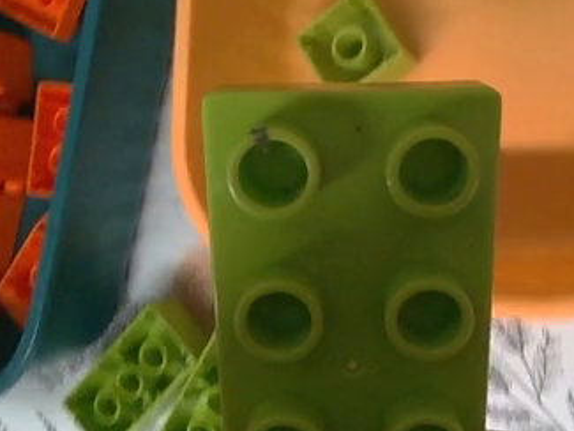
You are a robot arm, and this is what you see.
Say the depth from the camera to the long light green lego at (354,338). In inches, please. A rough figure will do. approximately 3 in
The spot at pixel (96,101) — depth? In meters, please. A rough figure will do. approximately 0.25 m
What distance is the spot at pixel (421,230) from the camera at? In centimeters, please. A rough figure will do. approximately 7 cm
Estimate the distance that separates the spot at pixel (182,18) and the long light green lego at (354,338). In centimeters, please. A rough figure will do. approximately 17 cm
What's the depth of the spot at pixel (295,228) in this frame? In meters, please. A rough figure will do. approximately 0.08 m
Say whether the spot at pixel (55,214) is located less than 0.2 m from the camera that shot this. no
